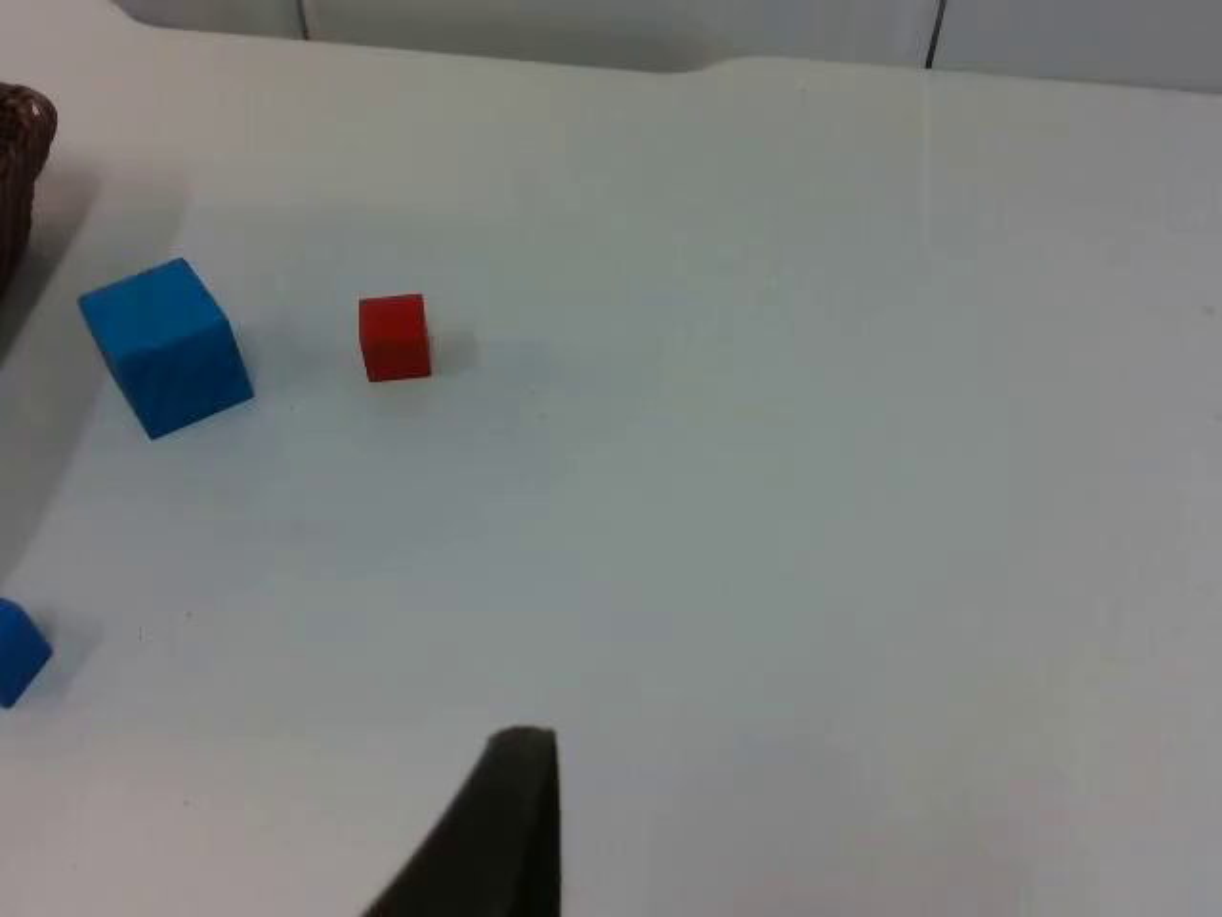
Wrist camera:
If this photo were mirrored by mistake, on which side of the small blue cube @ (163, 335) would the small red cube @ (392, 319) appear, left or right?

Left.

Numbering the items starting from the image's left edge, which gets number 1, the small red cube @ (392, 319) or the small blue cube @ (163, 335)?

The small blue cube.

